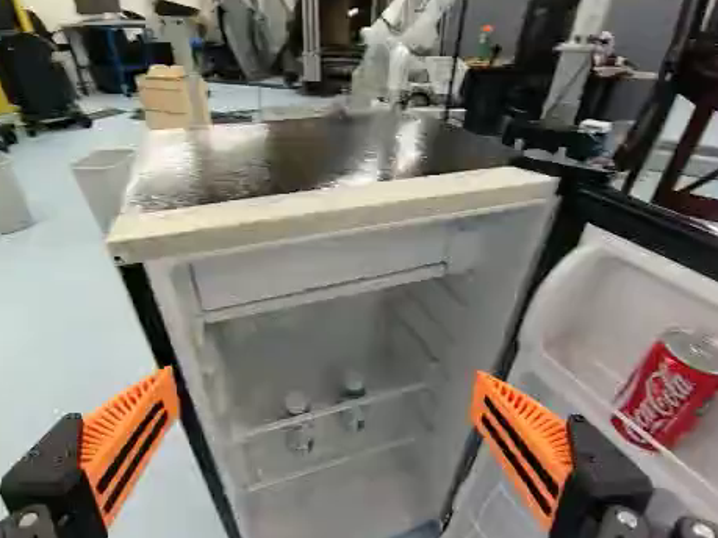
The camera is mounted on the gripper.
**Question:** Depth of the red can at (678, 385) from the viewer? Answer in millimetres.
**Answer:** Somewhere near 286 millimetres.

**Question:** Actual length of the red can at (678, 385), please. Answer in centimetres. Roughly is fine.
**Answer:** It measures roughly 11 centimetres.

